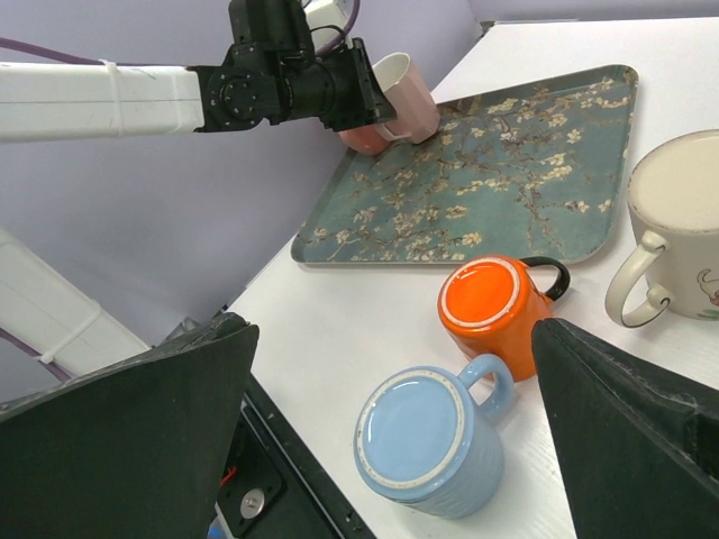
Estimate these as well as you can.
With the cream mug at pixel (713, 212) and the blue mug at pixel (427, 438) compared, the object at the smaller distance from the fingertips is the blue mug.
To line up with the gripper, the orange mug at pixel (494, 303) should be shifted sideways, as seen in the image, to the left.
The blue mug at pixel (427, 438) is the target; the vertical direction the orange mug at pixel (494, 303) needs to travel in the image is down.
